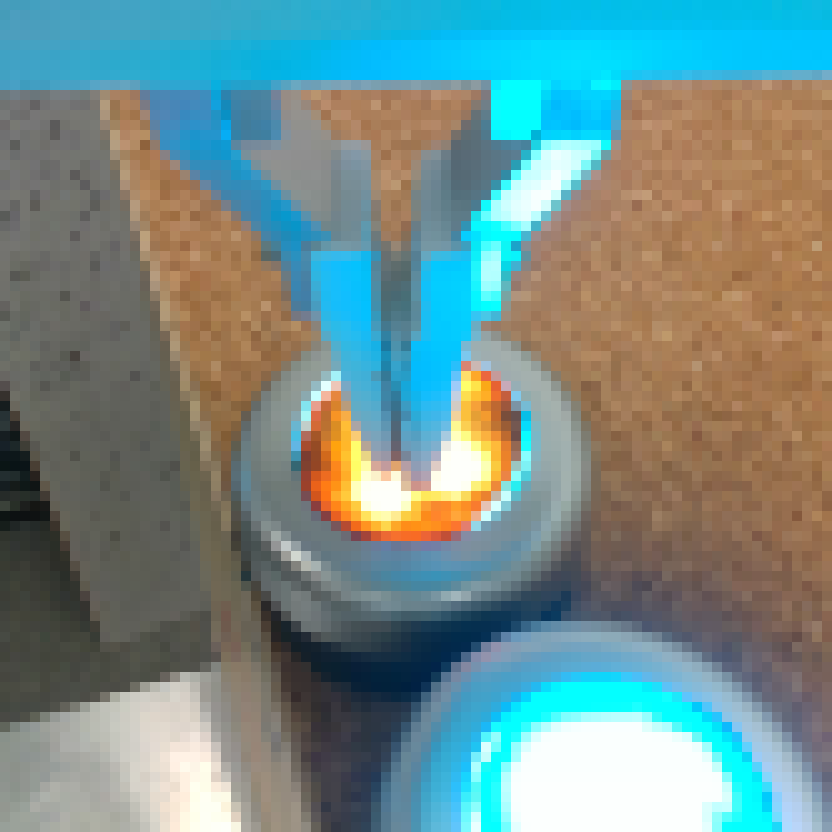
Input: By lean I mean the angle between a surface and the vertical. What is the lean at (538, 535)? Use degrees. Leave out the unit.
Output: 58
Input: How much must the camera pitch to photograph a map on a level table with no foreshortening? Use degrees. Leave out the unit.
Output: 39
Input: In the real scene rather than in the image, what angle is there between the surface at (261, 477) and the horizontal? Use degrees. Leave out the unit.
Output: 34
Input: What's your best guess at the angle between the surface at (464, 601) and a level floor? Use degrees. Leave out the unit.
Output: 58
